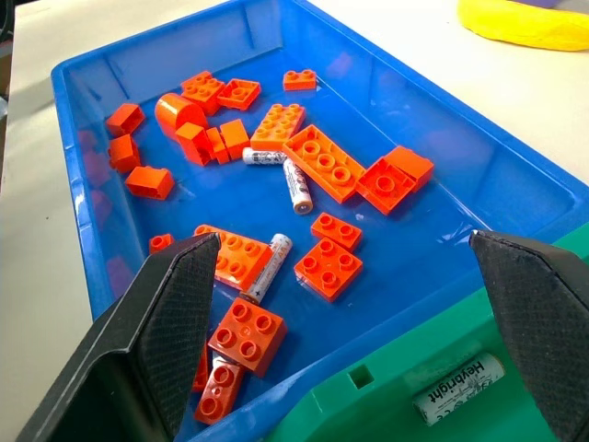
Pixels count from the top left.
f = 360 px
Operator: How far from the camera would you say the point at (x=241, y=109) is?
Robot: The point at (x=241, y=109) sits about 0.314 m away.
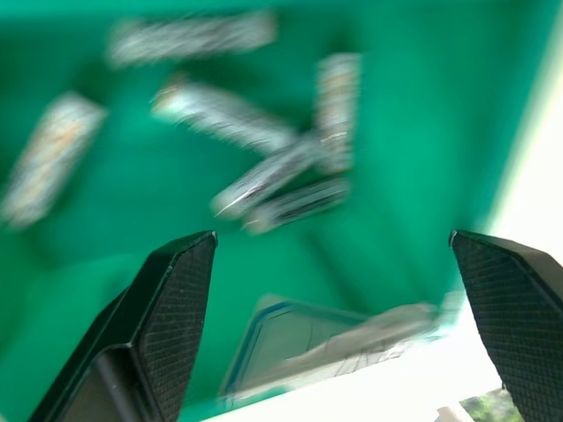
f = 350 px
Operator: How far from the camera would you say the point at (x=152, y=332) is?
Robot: The point at (x=152, y=332) sits about 0.058 m away.
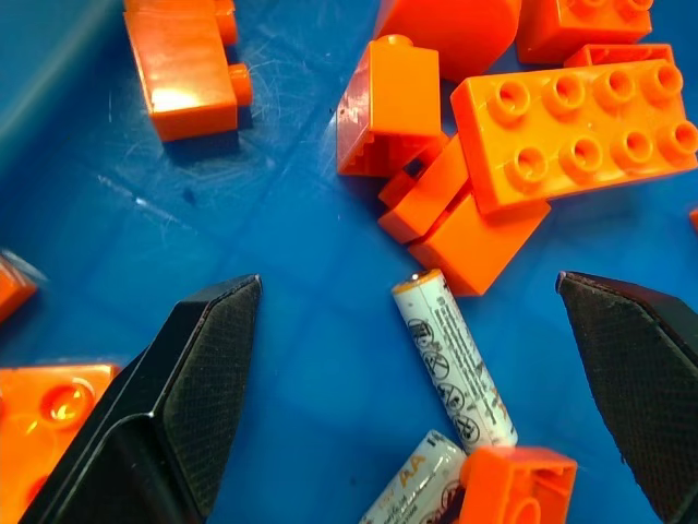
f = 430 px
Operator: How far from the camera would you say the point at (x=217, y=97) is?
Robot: The point at (x=217, y=97) sits about 0.093 m away.
